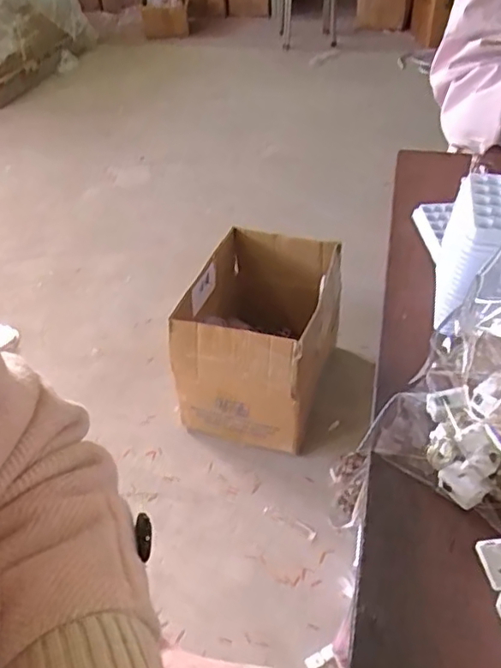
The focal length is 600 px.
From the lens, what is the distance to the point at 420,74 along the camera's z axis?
8.366 ft

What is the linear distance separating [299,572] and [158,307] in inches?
32.64

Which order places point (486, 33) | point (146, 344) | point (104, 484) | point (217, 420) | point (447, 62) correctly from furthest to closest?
point (146, 344), point (217, 420), point (447, 62), point (486, 33), point (104, 484)

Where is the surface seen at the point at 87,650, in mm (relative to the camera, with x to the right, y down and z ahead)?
(-67, 130, 246)

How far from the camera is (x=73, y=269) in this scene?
182.8 cm

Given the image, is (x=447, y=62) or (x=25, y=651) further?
(x=447, y=62)

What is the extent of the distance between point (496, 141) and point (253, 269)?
0.735 meters

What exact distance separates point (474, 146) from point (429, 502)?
578mm

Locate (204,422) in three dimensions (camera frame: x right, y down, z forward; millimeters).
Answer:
(-101, 193, 1308)

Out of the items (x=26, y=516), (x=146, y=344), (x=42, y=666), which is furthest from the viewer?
(x=146, y=344)

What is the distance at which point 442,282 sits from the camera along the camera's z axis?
577 millimetres

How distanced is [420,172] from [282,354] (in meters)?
0.472

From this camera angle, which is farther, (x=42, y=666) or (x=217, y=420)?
(x=217, y=420)

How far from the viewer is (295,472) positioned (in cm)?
127.6

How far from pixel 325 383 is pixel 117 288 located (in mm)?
668

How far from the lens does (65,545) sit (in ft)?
0.966

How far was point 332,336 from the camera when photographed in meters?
1.384

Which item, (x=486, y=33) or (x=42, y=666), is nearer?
(x=42, y=666)

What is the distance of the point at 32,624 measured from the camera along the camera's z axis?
0.851ft

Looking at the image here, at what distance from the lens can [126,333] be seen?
1.680 meters

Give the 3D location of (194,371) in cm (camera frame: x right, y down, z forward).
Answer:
(-11.4, 7.7, 122.9)

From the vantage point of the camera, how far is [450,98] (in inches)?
33.42

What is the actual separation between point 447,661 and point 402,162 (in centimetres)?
58.8
